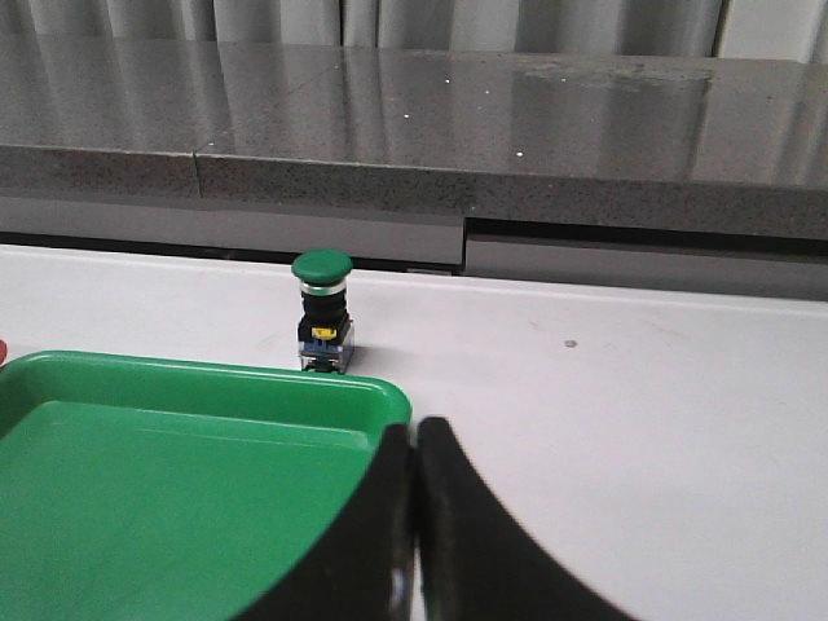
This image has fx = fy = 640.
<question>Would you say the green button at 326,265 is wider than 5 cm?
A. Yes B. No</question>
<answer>B</answer>
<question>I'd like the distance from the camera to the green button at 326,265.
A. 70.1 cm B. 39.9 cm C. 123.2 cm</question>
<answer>B</answer>
